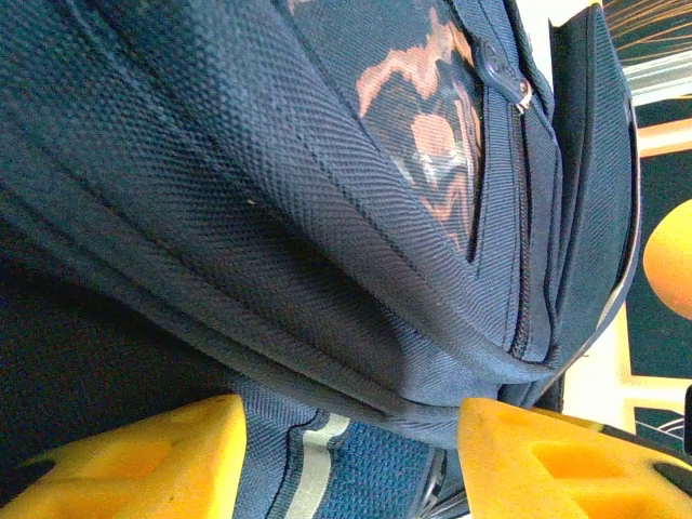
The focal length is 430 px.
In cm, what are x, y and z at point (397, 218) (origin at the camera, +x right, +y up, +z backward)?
(1.1, 0.9, -8.5)

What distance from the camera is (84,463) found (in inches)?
2.50

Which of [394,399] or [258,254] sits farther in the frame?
[394,399]

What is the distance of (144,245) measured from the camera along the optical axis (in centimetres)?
6.4

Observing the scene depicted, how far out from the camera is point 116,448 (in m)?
0.069

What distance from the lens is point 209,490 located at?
0.228ft

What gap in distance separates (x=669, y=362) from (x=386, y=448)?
62.8 centimetres

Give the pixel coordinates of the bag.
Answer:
(324,216)

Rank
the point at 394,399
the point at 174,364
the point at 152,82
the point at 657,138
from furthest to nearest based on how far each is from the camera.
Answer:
the point at 657,138, the point at 394,399, the point at 174,364, the point at 152,82

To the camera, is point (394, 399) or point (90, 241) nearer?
point (90, 241)

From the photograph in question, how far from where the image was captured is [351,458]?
4.40 inches

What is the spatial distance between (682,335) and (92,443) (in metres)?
0.702

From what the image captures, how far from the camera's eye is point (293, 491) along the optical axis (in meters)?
0.103

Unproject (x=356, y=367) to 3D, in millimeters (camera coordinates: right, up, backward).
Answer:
(3, -23, -92)

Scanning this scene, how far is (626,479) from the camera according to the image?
61 millimetres

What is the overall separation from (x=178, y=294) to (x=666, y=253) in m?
0.698

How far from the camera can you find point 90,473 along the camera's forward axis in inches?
2.43

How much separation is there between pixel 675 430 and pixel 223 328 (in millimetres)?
699
